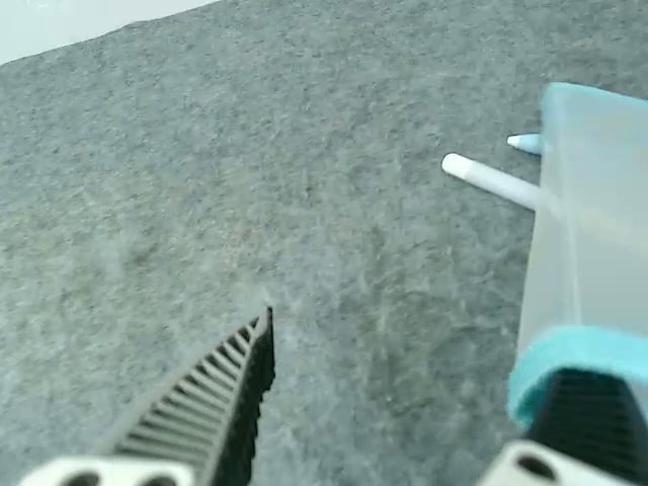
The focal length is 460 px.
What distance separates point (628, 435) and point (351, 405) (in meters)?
0.140

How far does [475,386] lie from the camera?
203mm

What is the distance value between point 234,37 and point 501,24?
194 millimetres

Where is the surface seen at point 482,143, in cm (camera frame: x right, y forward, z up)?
(9.4, 27.0, 5.9)

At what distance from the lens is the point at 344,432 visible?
202 millimetres

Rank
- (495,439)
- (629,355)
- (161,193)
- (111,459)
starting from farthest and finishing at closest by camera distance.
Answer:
(161,193), (495,439), (629,355), (111,459)

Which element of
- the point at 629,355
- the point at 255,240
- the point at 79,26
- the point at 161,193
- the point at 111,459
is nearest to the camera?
the point at 111,459

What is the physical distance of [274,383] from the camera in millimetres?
217

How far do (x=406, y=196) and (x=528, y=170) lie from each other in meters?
0.069

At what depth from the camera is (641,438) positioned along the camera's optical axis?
7.8 cm

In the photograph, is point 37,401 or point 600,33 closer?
point 37,401

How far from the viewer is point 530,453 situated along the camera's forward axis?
0.226ft

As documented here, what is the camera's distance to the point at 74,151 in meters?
0.319

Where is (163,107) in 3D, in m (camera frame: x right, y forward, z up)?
(-0.113, 0.326, 0.097)

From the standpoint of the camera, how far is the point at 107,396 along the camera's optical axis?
22.6cm

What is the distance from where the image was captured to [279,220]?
0.262m

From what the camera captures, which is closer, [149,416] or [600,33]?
[149,416]

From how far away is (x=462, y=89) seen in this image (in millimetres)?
293

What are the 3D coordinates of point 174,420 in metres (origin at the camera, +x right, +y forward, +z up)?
(-0.028, 0.086, -0.033)

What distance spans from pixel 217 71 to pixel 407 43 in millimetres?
138

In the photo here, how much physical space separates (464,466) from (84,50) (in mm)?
401

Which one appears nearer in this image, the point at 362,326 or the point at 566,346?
the point at 566,346

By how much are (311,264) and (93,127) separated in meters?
0.201
